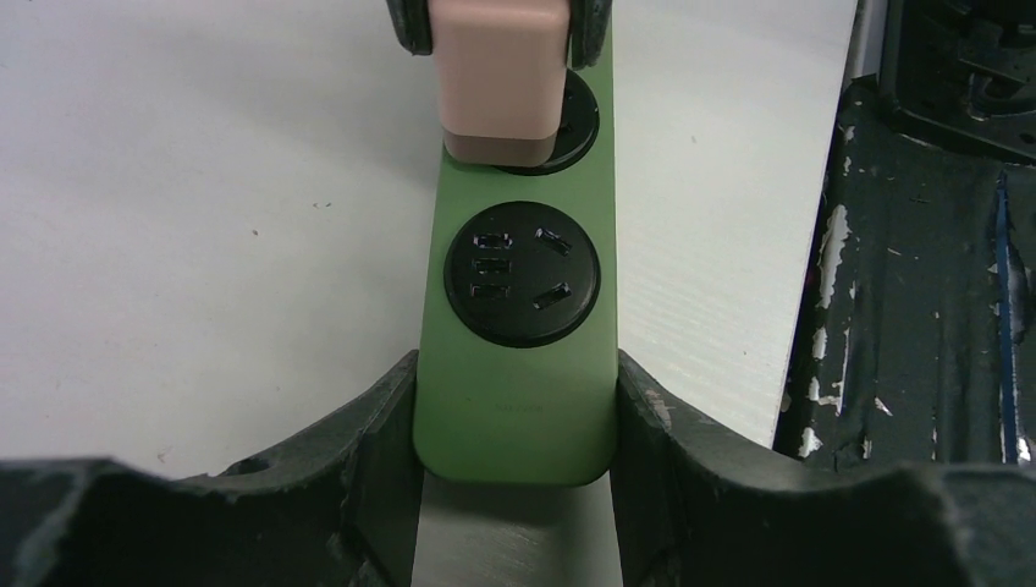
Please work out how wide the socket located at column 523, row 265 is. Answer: 4 centimeters
